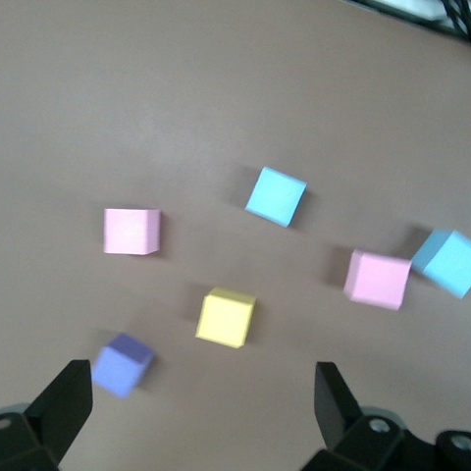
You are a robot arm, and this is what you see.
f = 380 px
If a tracker's offset is estimated x minus true x (rightward positive), and it put the estimate on the purple cube located at (122,362) when the truth was the yellow cube located at (227,309), is the offset positive or negative?

Negative

If a robot asked for the leftmost of the pink cube located at (377,277) and the yellow cube located at (227,309) picked the pink cube located at (377,277), did it make a mistake?

Yes

If you read the photo like a line of English text, does the pink cube located at (377,277) come after or before the middle?

After

If a conveyor moved the purple cube located at (122,362) sideways until it reached the gripper, would it carry the purple cube located at (122,362) right or left in the camera image?

Right

